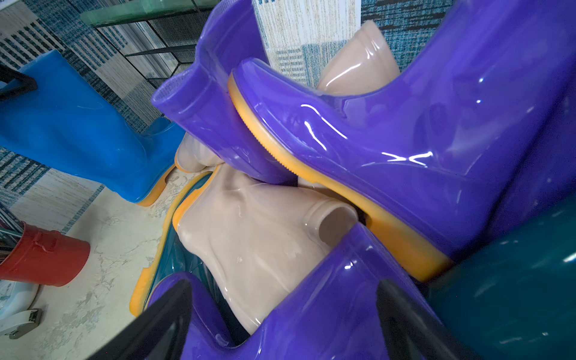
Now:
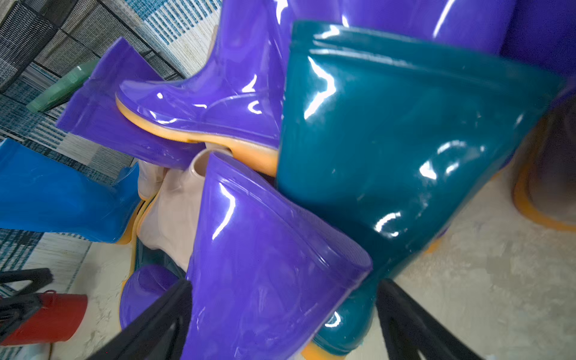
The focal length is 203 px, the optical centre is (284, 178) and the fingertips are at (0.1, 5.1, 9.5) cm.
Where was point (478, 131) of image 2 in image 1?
out of view
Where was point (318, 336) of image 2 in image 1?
out of view
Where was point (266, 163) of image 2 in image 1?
[416, 261]
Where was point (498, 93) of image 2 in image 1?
out of view
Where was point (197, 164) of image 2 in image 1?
[323, 222]
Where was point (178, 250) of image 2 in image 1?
[229, 282]
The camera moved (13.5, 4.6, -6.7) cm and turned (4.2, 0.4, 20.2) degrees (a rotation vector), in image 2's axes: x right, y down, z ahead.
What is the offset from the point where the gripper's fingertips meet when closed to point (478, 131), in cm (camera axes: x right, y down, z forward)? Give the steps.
In image 1: out of view, so can't triangulate
Depth ≈ 12.0 cm
Right of the camera ≈ 11.5 cm
Down from the camera ≈ -2.6 cm
From the fingertips = (right, down, depth) - fingertips = (11.5, -2.6, 12.0) - (0.1, 5.1, 9.5) = (11.4, -7.7, 2.5) cm
Between the fingers? no
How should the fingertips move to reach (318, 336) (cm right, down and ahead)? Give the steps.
In image 1: out of view, so can't triangulate
Depth ≈ 19.7 cm
Right of the camera ≈ 3.3 cm
Down from the camera ≈ 14.4 cm
From the fingertips = (right, down, depth) - fingertips = (3.3, 14.4, 19.7) - (0.1, 5.1, 9.5) = (3.2, 9.3, 10.2) cm
Between the fingers? no
